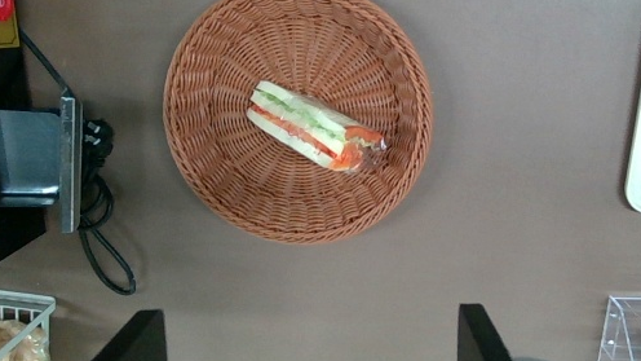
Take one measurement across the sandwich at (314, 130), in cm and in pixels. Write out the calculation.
Actual size ~ 5.3 cm
Edges: (302, 155), (326, 107)
Size in the image = sqrt((326 - 302)**2 + (155 - 107)**2) = 54 px
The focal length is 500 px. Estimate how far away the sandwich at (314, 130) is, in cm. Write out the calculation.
Depth = focal length * actual size / size in the image = 500 * 5.3 / 54 = 49.1 cm
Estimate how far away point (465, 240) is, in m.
0.638
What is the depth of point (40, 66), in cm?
58.4
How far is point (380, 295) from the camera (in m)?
0.658
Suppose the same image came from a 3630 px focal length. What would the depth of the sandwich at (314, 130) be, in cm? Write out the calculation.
Depth = focal length * actual size / size in the image = 3630 * 5.3 / 54 = 356.3 cm
